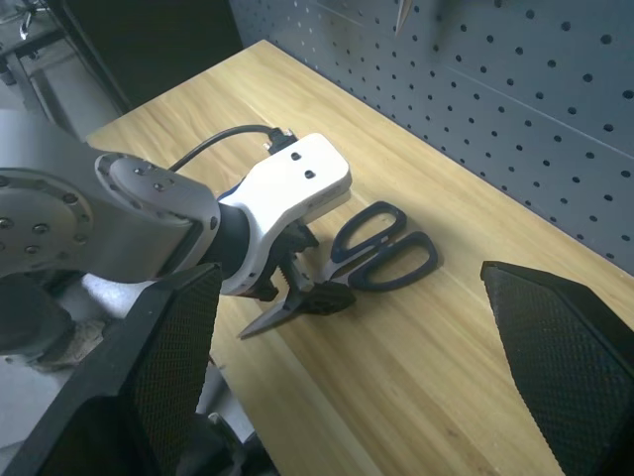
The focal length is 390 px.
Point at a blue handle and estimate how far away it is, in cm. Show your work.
Position in the image: (340, 253)
Endpoints: (331, 256), (398, 209)
Size in the image = sqrt((398 - 331)^2 + (256 - 209)^2) = 82 px
True size: about 7.5 cm
Distance = focal length * true size / size in the image = 390 * 7.5 / 82 = 35.7 cm
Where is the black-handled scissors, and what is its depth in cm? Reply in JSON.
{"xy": [377, 247], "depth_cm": 34.1}
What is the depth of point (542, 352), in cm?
7.8
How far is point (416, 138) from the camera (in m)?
0.404
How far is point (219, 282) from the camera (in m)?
0.103
